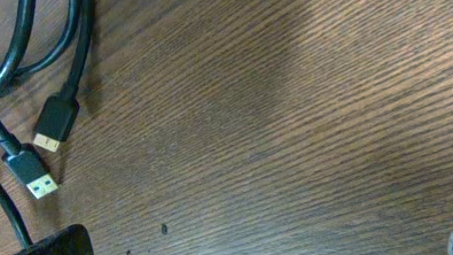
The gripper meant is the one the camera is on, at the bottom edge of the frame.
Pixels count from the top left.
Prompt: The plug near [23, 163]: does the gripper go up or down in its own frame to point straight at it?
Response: Down

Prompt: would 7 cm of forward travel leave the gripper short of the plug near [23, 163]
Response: Yep

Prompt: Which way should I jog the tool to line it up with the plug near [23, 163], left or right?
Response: Left

